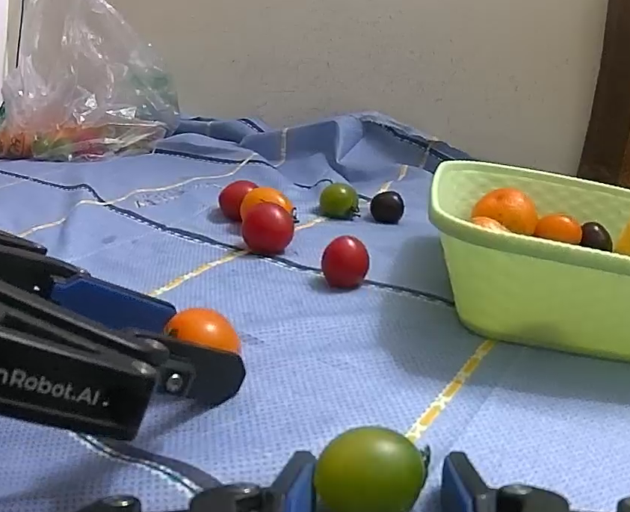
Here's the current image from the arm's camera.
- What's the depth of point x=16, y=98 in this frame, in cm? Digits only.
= 56.8
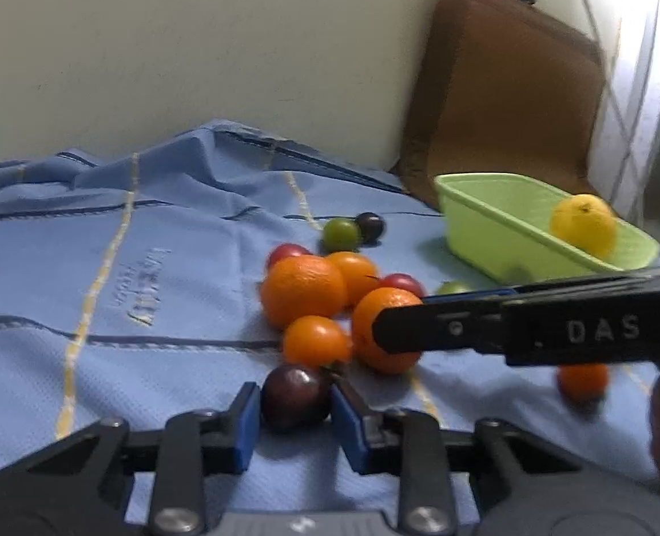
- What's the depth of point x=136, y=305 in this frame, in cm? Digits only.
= 20.4
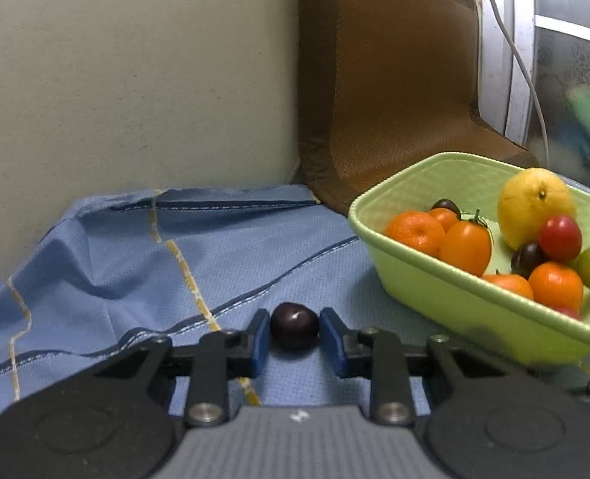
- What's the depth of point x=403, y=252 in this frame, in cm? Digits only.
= 13.3
